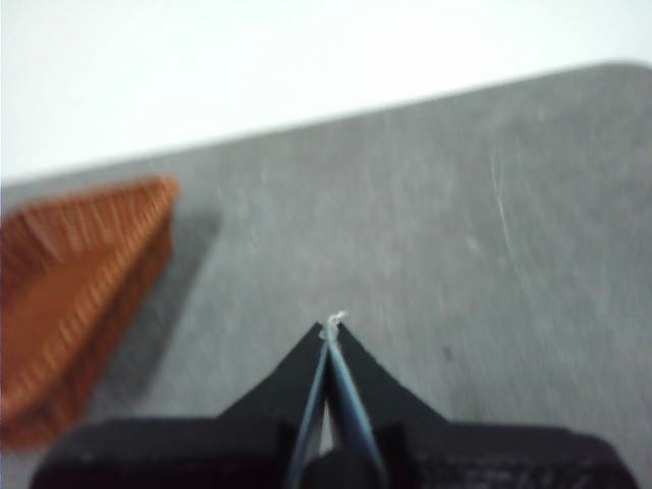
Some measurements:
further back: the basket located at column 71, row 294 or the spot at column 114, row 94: The spot at column 114, row 94
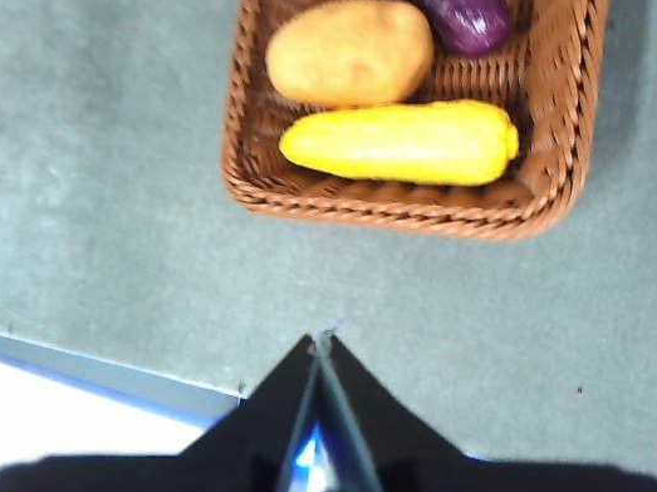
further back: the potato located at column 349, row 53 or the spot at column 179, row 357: The spot at column 179, row 357
